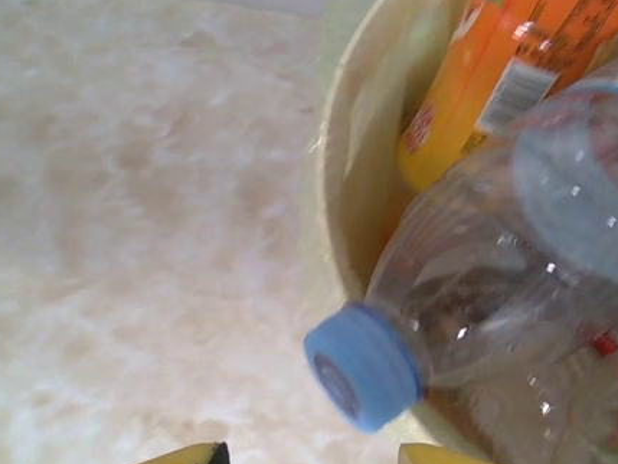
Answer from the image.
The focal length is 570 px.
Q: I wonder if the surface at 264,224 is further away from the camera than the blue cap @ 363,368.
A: Yes
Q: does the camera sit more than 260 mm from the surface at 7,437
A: Yes
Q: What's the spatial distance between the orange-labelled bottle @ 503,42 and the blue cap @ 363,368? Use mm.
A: Approximately 143 mm
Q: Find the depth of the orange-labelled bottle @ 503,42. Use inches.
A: Approximately 8.6 in
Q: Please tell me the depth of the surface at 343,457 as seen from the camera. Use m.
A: Approximately 0.433 m
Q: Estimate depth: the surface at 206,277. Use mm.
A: Approximately 504 mm
